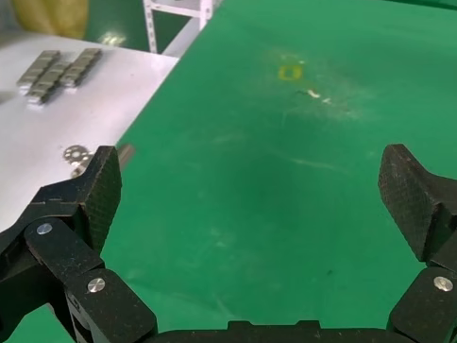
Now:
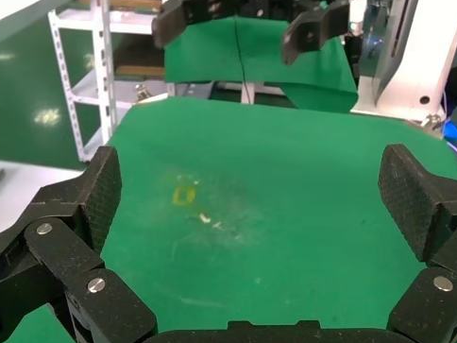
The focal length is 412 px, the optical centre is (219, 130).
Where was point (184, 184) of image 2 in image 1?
[289, 63]
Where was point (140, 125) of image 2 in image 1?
[239, 9]
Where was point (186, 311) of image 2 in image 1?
[299, 173]
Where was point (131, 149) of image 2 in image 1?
[231, 31]
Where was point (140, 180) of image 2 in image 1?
[243, 57]
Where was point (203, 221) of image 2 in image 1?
[312, 96]
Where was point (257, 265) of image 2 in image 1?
[371, 140]
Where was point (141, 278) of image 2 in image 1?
[251, 141]
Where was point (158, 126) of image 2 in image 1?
[257, 9]
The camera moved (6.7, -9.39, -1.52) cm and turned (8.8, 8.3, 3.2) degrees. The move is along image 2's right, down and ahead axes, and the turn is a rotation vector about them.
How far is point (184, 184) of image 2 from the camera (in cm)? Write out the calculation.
Match in image 1: (289, 63)
Lens distortion: small
With the camera's turn undone = (289, 63) rotated by (-8.8, -8.3, -3.2) degrees = (226, 125)
Parallax in y = 125 - 184 = -59 px
Pixels from centre = 125 - 130 = -5 px
Depth = (focal length * move down - pixels from centre * move ahead) / parallax = (412 * (-9.39) - (-5) * (-1.52)) / (-59) = (-3868.68 - 7.6) / (-59) = -3876.28 / (-59) = 65.7 cm
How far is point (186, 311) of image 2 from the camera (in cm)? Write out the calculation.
Match in image 1: (299, 173)
Lens distortion: small
With the camera's turn undone = (299, 173) rotated by (-8.8, -8.3, -3.2) degrees = (244, 234)
Parallax in y = 234 - 311 = -77 px
Pixels from centre = 234 - 130 = 104 px
Depth = (focal length * move down - pixels from centre * move ahead) / parallax = (412 * (-9.39) - 104 * (-1.52)) / (-77) = (-3868.68 - (-158.08)) / (-77) = -3710.6 / (-77) = 48.2 cm
